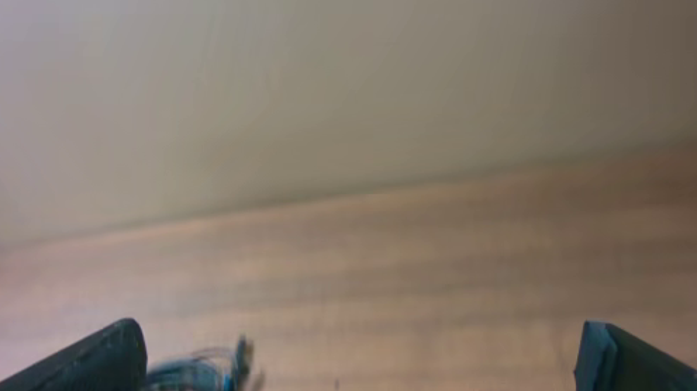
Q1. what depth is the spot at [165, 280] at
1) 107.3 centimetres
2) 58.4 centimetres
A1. 2

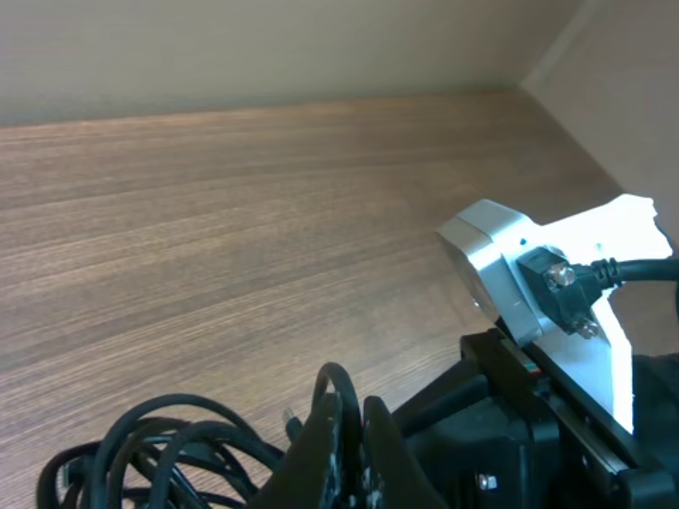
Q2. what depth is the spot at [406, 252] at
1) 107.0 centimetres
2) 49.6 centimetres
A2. 2

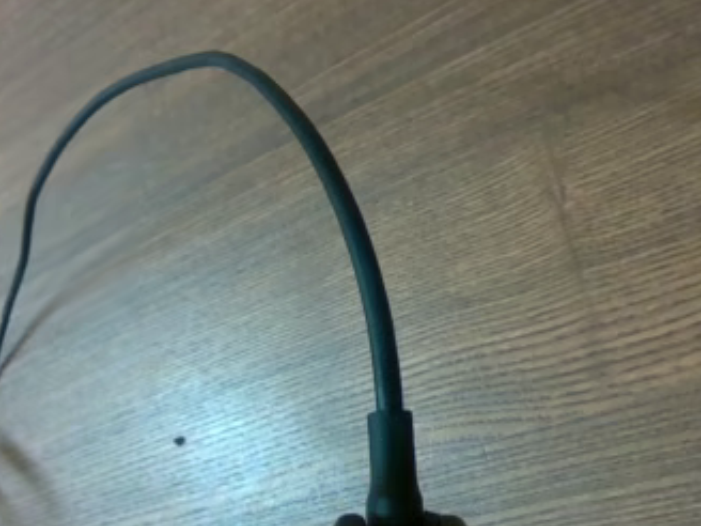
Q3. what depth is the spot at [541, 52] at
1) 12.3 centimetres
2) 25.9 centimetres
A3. 2

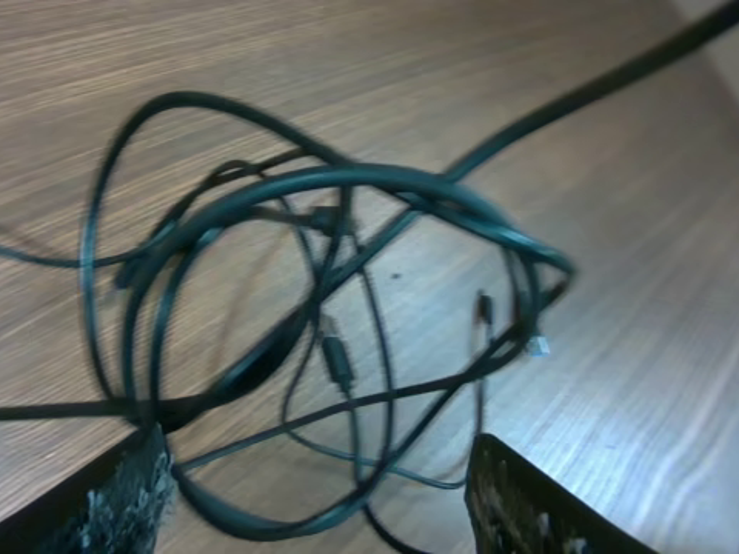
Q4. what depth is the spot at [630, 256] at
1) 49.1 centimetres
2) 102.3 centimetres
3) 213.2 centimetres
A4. 1

